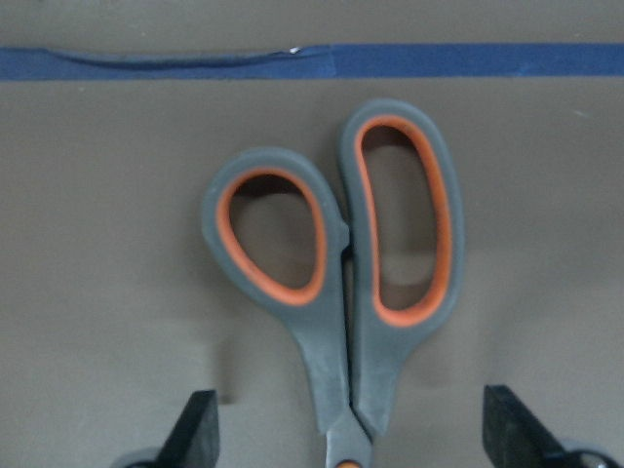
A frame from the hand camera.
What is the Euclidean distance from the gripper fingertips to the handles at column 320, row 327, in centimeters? 3.4 cm
